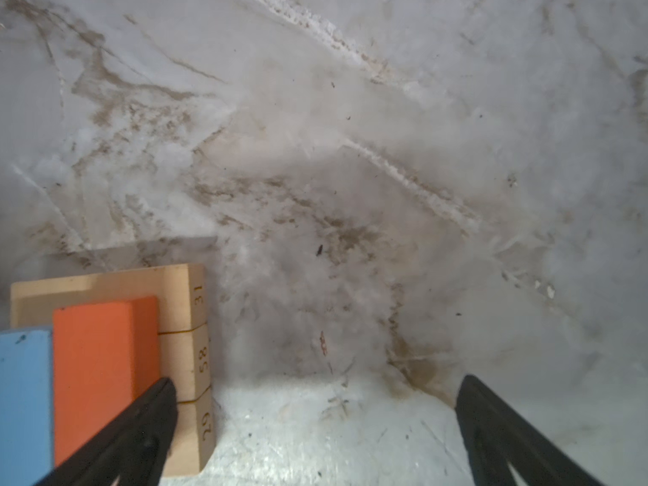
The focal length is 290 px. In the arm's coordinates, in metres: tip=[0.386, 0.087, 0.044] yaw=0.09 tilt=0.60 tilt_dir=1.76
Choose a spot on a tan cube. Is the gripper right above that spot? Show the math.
Tan cube: pixel (183, 346)
Going straight down, the gripper lands at: (318, 363)
Error right in the image: about -0.052 m
Error up in the image: about 0.010 m
Image right, in the arm's axes = (cos(yaw), sin(yaw)) = (cos(0.09), sin(0.09)) = (0.996, 0.090)
Image up, in the arm's axes = (-sin(yaw), cos(yaw)) = (-0.090, 0.996)
Move = error right * image right + error up * image up = -0.052 * (0.996, 0.090) + 0.010 * (-0.090, 0.996) = (-0.053, 0.005) m
Goal = tip + move = (0.386, 0.087) + (-0.053, 0.005) = (0.333, 0.092) m
Length of the move = sqrt((-0.053)^2 + 0.005^2) = 0.053 m
Lined up (within 0.02 m)? 0.053 >= 0.02, so no
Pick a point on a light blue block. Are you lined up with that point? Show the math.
Light blue block: pixel (13, 449)
Going straight down, the gripper lands at: (318, 363)
Error right in the image: about -0.103 m
Error up in the image: about -0.020 m
Image right, in the arm's axes = (cos(yaw), sin(yaw)) = (cos(0.09), sin(0.09)) = (0.996, 0.090)
Image up, in the arm's axes = (-sin(yaw), cos(yaw)) = (-0.090, 0.996)
Move = error right * image right + error up * image up = -0.103 * (0.996, 0.090) + (-0.020) * (-0.090, 0.996) = (-0.101, -0.029) m
Goal = tip + move = (0.386, 0.087) + (-0.101, -0.029) = (0.285, 0.058) m
Length of the move = sqrt((-0.101)^2 + (-0.029)^2) = 0.105 m
Lined up (within 0.02 m)? 0.105 >= 0.02, so no
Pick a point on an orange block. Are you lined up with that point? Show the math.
Orange block: pixel (104, 336)
Going straight down, the gripper lands at: (318, 363)
Error right in the image: about -0.073 m
Error up in the image: about 0.017 m
Image right, in the arm's axes = (cos(yaw), sin(yaw)) = (cos(0.09), sin(0.09)) = (0.996, 0.090)
Image up, in the arm's axes = (-sin(yaw), cos(yaw)) = (-0.090, 0.996)
Move = error right * image right + error up * image up = -0.073 * (0.996, 0.090) + 0.017 * (-0.090, 0.996) = (-0.074, 0.010) m
Goal = tip + move = (0.386, 0.087) + (-0.074, 0.010) = (0.312, 0.097) m
Length of the move = sqrt((-0.074)^2 + 0.010^2) = 0.075 m
Lined up (within 0.02 m)? 0.075 >= 0.02, so no
